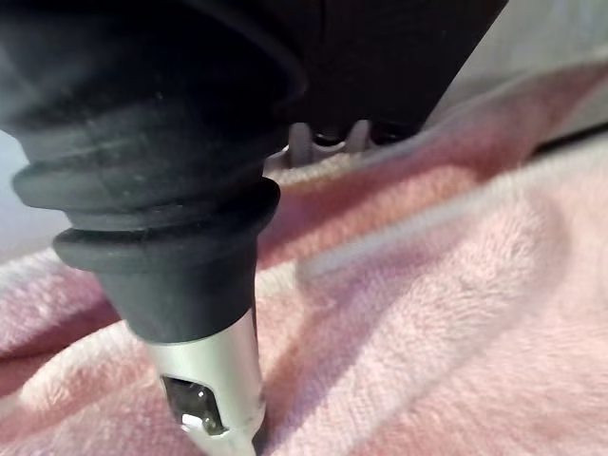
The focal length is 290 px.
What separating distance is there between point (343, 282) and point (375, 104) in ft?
0.174

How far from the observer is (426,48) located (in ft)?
0.189

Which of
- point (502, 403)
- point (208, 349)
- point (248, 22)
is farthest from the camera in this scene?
point (502, 403)

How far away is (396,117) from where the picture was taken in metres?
0.081

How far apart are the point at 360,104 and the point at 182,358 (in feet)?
0.238

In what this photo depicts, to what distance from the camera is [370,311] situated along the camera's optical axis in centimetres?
9.0

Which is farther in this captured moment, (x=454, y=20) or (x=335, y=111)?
(x=335, y=111)

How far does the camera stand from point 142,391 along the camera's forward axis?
88mm

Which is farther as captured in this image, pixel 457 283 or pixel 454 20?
pixel 457 283

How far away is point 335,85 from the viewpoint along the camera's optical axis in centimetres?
6.5

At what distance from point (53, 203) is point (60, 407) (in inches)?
3.04

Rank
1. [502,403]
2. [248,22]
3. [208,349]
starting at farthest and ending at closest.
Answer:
1. [502,403]
2. [208,349]
3. [248,22]

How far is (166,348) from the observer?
0.058 m

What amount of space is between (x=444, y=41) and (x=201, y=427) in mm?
96

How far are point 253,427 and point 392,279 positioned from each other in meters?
0.058

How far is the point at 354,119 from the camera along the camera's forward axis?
0.081 meters

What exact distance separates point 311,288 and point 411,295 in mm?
32

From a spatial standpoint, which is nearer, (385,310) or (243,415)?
(243,415)

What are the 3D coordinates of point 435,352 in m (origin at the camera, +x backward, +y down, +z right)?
(-0.086, 0.034, 0.042)

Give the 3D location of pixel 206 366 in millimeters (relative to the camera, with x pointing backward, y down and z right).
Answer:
(-60, 26, -19)

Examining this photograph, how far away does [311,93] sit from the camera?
0.065 m

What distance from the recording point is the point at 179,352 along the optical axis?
0.191 feet

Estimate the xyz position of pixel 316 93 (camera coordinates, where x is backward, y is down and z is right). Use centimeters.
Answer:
(-6.6, -3.4, 0.5)
